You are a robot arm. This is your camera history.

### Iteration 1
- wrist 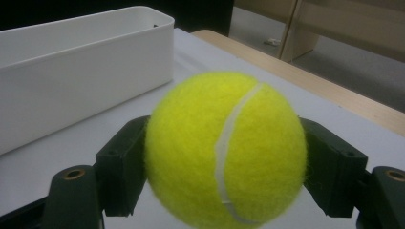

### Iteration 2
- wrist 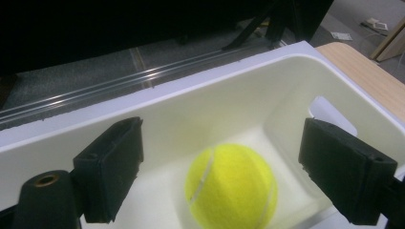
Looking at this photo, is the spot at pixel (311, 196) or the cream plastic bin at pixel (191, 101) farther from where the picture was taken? The spot at pixel (311, 196).
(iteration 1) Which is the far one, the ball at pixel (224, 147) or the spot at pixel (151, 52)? The spot at pixel (151, 52).
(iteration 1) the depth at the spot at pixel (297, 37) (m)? About 1.629 meters.
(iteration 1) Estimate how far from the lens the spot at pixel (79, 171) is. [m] About 0.064 meters.
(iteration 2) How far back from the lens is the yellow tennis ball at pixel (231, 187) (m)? About 0.134 meters.
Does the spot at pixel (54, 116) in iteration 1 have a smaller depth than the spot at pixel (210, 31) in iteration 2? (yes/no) Yes.
